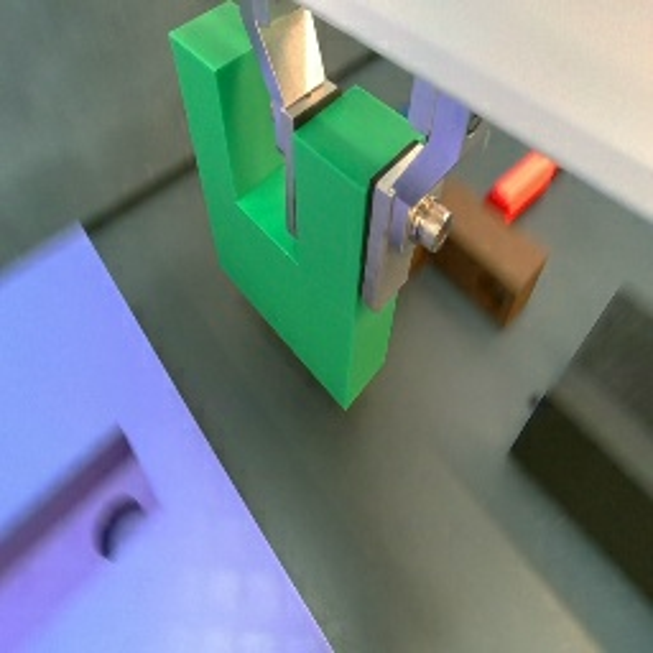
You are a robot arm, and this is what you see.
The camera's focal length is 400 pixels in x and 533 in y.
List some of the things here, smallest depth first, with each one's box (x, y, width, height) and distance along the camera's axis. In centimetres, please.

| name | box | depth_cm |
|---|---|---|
| black block | [513, 293, 140, 306] | 16.3 |
| purple board | [0, 230, 332, 423] | 17.0 |
| brown block | [434, 179, 114, 147] | 22.7 |
| red block | [487, 150, 72, 74] | 27.9 |

